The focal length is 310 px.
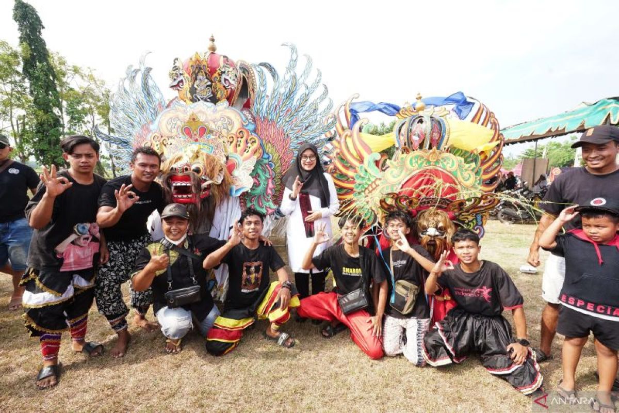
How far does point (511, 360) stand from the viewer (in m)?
2.28

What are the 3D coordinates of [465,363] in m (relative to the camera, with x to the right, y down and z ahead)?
(1.28, 1.29, 2.51)

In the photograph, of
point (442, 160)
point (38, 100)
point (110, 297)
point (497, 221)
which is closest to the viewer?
point (110, 297)

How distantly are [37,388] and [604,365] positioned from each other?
3.92 meters

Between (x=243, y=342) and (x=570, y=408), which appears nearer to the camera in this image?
(x=570, y=408)

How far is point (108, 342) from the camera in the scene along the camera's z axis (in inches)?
111

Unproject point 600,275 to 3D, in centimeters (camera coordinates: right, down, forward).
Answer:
(183, 44, 192)

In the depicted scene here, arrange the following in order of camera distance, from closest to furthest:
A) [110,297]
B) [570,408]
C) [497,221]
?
1. [570,408]
2. [110,297]
3. [497,221]

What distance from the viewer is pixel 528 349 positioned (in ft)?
7.52

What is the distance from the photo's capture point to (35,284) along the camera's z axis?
226 cm

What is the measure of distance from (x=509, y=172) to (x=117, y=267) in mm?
13596

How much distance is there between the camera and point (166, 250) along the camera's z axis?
2555 mm

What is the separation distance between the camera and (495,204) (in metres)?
2.90

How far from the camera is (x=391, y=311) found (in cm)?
280

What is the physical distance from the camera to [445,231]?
9.32 feet

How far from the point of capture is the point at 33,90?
49.8ft

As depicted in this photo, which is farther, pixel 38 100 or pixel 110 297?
pixel 38 100

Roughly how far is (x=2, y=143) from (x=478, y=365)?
4.80m

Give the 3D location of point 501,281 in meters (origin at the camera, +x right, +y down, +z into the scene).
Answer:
(1.51, 0.59, 2.40)

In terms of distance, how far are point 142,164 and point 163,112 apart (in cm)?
112

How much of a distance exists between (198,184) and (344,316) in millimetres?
1877

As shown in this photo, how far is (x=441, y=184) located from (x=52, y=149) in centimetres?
1987

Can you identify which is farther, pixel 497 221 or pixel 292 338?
pixel 497 221
